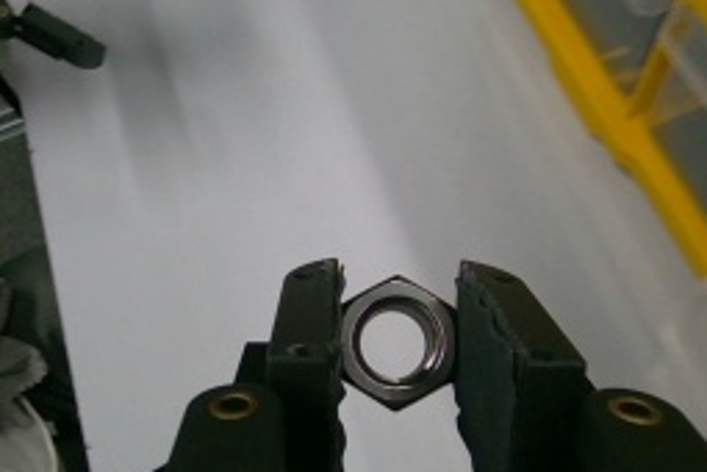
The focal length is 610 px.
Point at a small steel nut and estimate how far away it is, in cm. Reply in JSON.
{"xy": [397, 295], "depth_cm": 9.6}
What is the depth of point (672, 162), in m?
0.29
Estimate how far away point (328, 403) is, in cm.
7.6
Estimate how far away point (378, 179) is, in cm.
34.8
